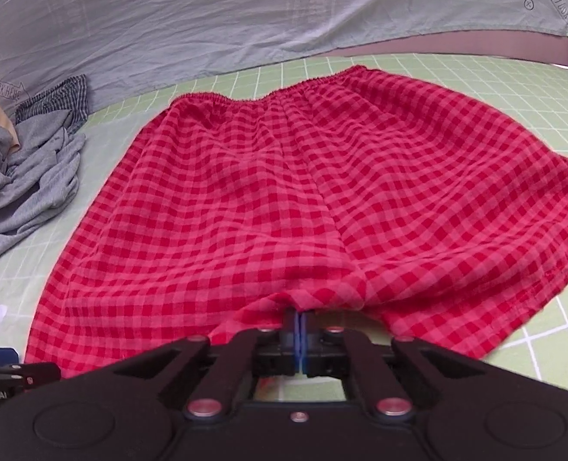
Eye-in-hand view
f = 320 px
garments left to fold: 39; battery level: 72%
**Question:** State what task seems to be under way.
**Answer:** Folding or flattening clothes

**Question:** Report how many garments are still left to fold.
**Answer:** There are 39 garments left to fold.

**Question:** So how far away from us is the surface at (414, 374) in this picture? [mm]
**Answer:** 69mm

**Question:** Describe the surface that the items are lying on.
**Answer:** Light green with a white grid

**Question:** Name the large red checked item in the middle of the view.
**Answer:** A pair of shorts

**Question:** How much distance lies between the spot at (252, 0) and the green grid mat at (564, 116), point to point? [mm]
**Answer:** 507mm

